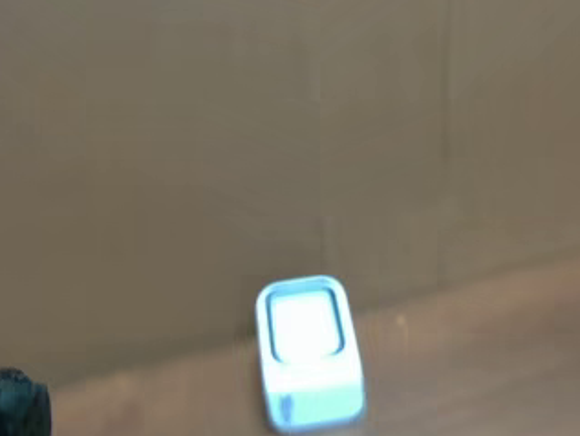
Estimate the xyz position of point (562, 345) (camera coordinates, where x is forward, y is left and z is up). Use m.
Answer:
(0.617, -0.289, -0.135)

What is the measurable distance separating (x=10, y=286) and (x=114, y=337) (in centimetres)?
12.2

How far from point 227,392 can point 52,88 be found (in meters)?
0.34

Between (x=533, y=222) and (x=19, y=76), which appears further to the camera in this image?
(x=533, y=222)

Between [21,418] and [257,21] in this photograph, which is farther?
[257,21]

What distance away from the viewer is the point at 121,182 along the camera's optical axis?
0.58 meters

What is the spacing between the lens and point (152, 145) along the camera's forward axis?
1.873 ft

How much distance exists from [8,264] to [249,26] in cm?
33.5

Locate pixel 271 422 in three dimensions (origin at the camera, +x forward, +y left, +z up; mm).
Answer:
(567, 16, -191)

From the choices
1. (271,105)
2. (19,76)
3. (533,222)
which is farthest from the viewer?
(533,222)

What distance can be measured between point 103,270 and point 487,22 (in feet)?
1.52

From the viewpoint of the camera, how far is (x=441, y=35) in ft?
1.87

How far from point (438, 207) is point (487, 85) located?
0.483ft

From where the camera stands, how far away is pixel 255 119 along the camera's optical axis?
0.58 metres

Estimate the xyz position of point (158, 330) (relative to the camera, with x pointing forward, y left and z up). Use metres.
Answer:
(0.678, 0.146, -0.125)

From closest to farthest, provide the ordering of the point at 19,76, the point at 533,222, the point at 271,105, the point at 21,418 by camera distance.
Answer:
1. the point at 21,418
2. the point at 19,76
3. the point at 271,105
4. the point at 533,222

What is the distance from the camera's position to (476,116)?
622mm

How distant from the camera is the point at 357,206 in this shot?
0.65 metres

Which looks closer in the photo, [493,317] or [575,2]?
[575,2]

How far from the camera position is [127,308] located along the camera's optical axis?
0.66 meters

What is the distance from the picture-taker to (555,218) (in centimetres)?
71.5

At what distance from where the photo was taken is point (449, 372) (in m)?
0.61

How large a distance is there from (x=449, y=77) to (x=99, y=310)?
0.44m
